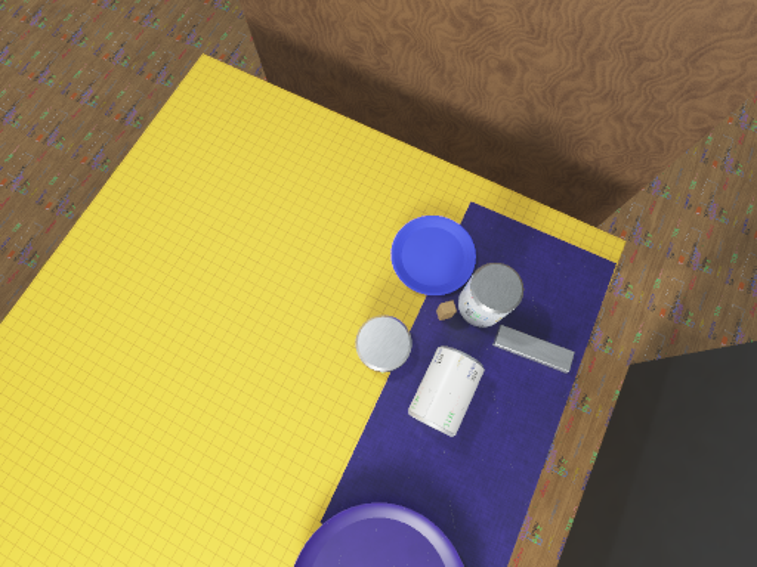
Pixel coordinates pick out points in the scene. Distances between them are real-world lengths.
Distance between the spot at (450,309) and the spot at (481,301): 6.6 cm
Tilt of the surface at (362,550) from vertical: 90°
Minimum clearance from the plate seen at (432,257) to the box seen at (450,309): 2.1 cm
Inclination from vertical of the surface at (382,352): 90°
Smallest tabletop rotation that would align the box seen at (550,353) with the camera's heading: 68°
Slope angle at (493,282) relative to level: 0°
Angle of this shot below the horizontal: 74°
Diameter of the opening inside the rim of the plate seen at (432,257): 13.1 cm
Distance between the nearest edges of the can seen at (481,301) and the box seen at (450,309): 1.5 cm
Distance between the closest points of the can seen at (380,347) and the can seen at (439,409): 3.4 cm
